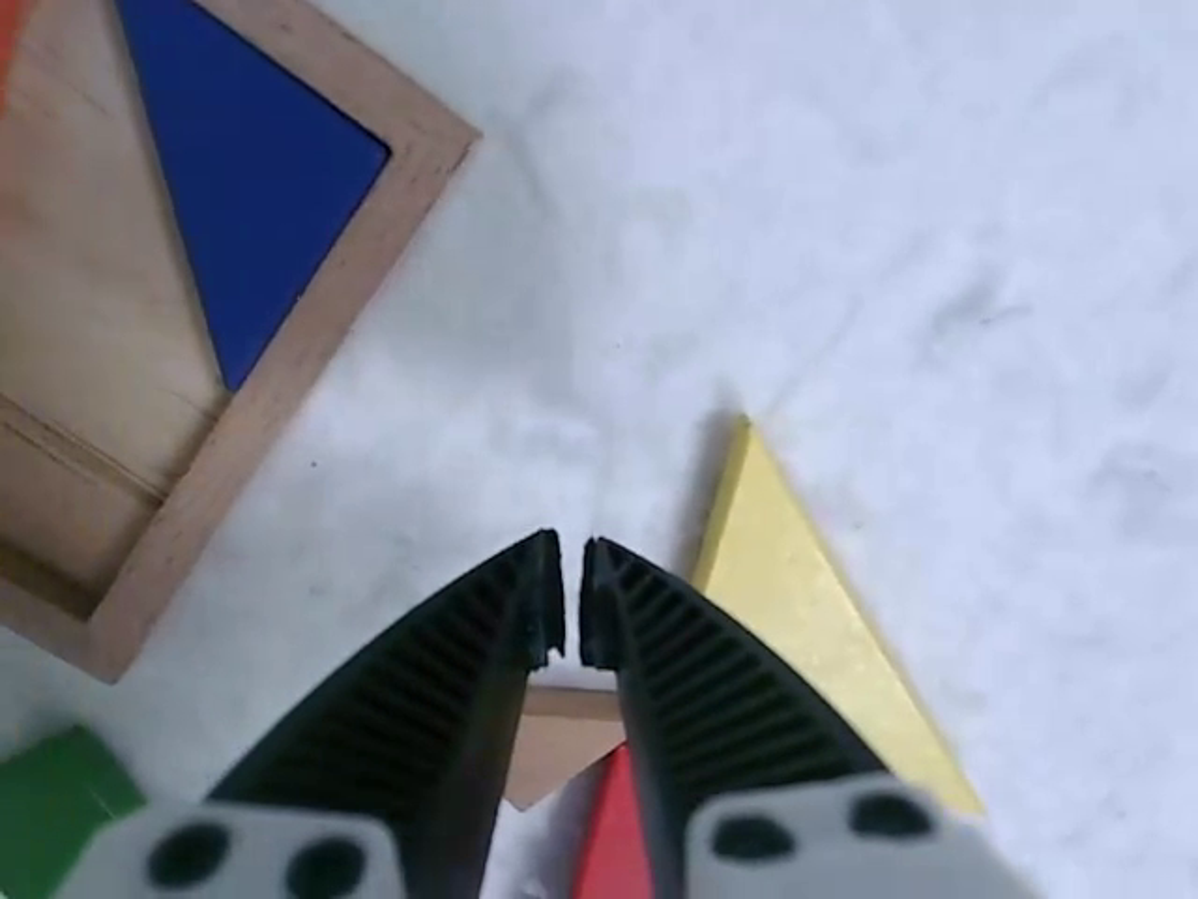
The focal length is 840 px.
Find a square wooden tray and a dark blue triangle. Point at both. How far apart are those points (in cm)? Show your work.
Square wooden tray: pixel (131, 450), depth ≈ 14.7 cm
Dark blue triangle: pixel (268, 169), depth ≈ 12.9 cm
Difference in the image plane ≈ 5.3 cm
Depth difference = 14.7 - 12.9 = 1.8 cm
Total distance = √(difference in the image plane² + depth difference²) = √(5.3² + 1.8²) = 5.6 cm
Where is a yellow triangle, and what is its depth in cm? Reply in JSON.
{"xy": [768, 570], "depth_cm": 14.8}
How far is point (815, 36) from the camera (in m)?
0.129
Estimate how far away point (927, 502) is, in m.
0.152
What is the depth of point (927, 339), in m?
0.143
